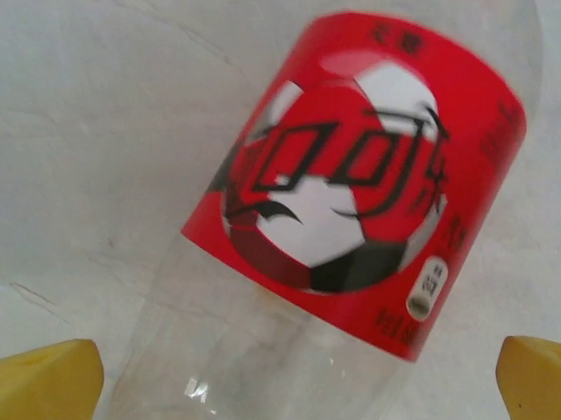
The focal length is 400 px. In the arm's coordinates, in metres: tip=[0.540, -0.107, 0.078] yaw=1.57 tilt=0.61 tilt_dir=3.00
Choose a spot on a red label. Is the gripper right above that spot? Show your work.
Red label: at (361, 190)
Spot straight below the gripper: (284, 329)
Error right in the image ≈ 0.010 m
Error up in the image ≈ 0.037 m
Image right, in the arm's axes = (cos(yaw), sin(yaw)) = (cos(1.57), sin(1.57)) = (0.001, 1.000)
Image up, in the arm's axes = (-sin(yaw), cos(yaw)) = (-1.000, 0.001)
Move = error right × image right + error up × image up = 0.010 × (0.001, 1.000) + 0.037 × (-1.000, 0.001) = (-0.037, 0.010) m
New position = tip + move = (0.540, -0.107) + (-0.037, 0.010) = (0.503, -0.097) m
Distance to move = √((-0.037)² + 0.010²) = 0.038 m
Lined up (within 0.02 m)? 0.038 ≥ 0.02, so no
